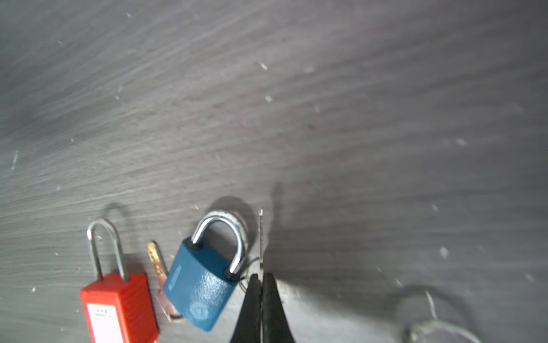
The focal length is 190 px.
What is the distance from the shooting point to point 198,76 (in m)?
0.105

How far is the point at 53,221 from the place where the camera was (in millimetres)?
162

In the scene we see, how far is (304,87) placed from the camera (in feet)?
0.290

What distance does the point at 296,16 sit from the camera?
86mm

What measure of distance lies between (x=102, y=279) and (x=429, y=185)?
7.82 inches

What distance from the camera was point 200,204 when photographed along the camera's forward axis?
113 mm

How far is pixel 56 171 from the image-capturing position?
0.503ft

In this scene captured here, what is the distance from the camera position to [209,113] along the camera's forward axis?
105mm

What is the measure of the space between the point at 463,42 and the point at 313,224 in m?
0.087

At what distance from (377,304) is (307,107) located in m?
0.091

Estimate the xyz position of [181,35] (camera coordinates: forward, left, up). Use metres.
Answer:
(0.105, 0.044, 0.070)

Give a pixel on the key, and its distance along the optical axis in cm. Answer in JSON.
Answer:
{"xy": [260, 237], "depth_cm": 10.0}

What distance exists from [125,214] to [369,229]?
0.496 ft

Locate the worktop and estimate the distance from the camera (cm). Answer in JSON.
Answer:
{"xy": [296, 103], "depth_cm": 9.0}

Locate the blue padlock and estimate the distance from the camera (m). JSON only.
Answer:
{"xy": [205, 285], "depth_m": 0.101}

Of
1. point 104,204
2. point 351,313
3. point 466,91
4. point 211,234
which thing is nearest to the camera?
point 466,91

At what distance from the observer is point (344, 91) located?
0.274ft

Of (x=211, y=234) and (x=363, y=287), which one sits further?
(x=211, y=234)

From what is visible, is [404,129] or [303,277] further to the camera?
[303,277]

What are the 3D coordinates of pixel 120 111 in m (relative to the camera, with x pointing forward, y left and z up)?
(0.125, 0.091, 0.037)
